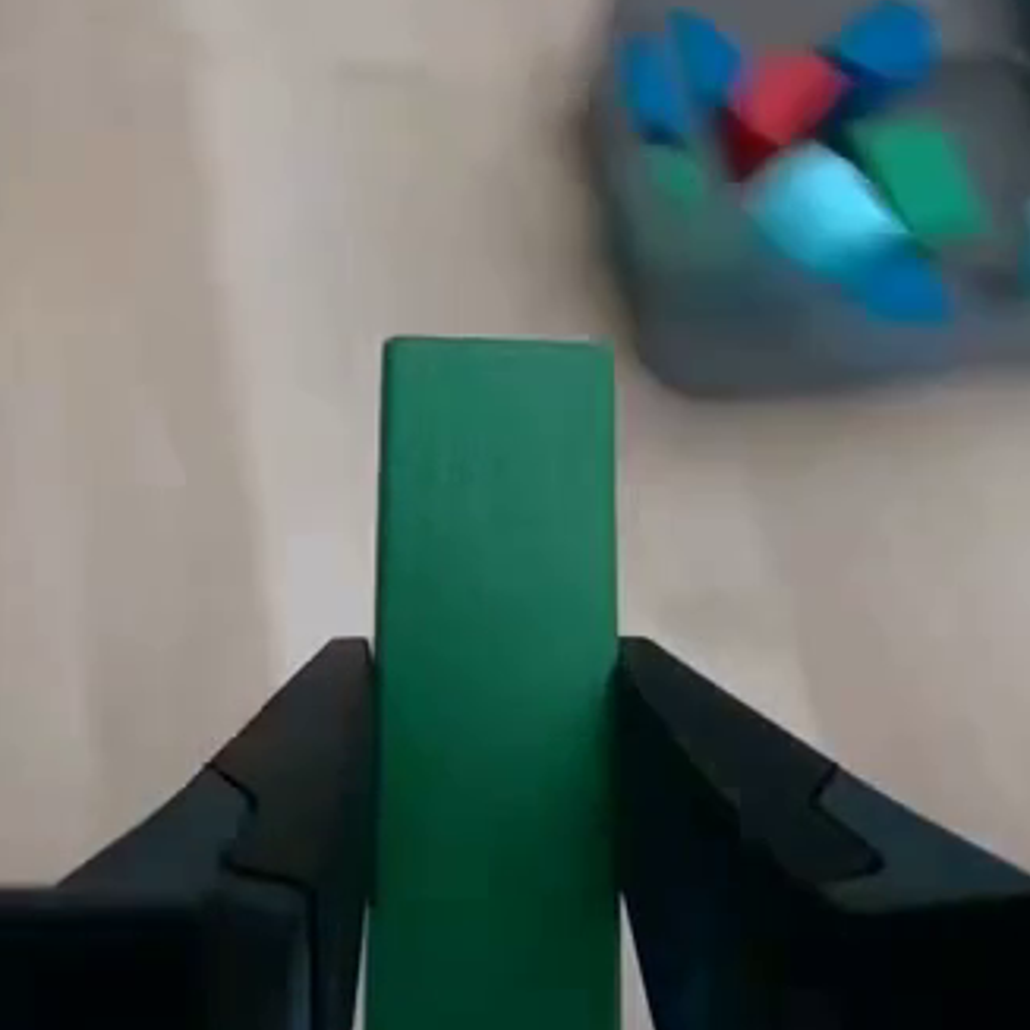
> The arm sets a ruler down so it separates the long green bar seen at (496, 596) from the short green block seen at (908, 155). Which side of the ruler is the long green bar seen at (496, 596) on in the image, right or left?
Left.
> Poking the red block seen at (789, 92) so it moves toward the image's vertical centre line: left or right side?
Right.
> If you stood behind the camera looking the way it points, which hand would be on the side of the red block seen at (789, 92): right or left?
Right.
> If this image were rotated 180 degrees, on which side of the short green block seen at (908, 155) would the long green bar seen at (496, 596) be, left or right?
Right.
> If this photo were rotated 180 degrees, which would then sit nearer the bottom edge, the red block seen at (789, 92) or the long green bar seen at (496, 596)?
The red block.
